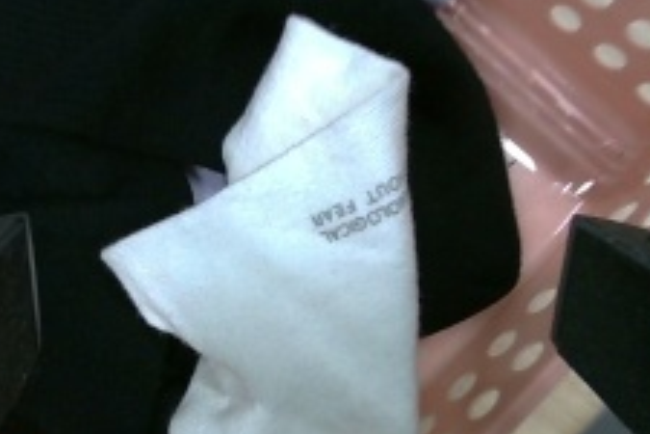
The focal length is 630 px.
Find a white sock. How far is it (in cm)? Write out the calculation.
Pixel: (301, 305)
Edges: (129, 290), (418, 278)
Apparent size = √((418 − 129)² + (290 − 278)²) = 289 px
True size ≈ 6.3 cm
Depth = focal length × true size / apparent size = 630 × 6.3 / 289 = 13.7 cm
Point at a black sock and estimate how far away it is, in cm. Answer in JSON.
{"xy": [50, 102], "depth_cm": 16.1}
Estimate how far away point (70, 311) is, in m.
0.163
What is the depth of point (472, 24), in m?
0.183
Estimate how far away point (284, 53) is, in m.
0.144
